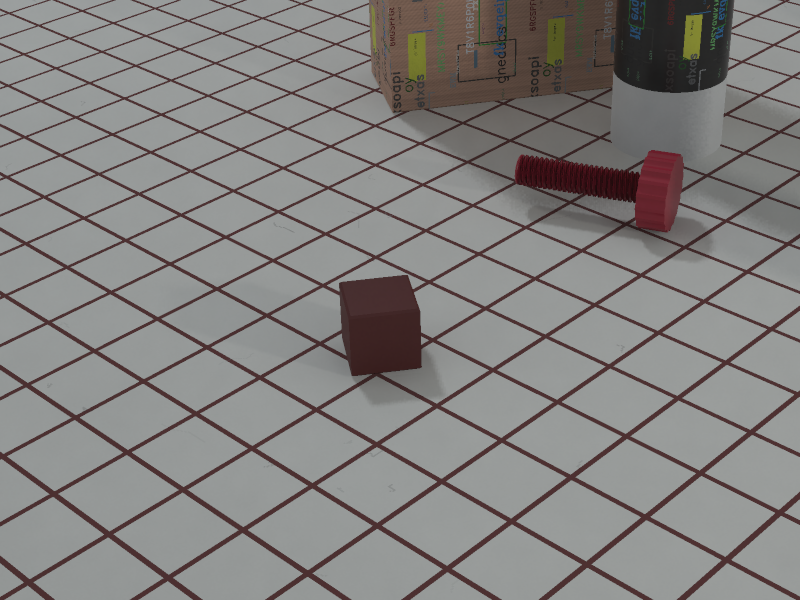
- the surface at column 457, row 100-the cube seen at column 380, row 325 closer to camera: The cube seen at column 380, row 325
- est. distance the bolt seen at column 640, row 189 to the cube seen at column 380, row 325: 6 inches
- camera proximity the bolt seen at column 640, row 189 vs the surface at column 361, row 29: The bolt seen at column 640, row 189
